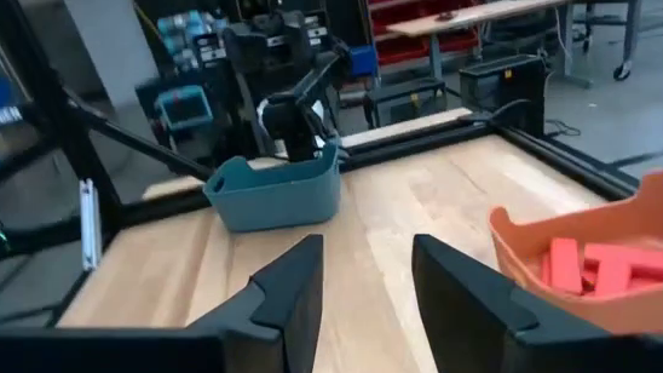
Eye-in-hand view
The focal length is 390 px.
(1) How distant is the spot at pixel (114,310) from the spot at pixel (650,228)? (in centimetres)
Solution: around 63.3 cm
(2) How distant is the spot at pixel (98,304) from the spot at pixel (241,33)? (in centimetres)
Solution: around 40.7 cm
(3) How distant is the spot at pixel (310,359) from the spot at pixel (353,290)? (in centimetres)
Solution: around 37.7 cm
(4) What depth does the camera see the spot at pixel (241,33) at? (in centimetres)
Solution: around 48.3 cm
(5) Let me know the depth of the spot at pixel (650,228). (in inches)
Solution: around 15.6 in
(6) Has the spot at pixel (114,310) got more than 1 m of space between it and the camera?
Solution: no
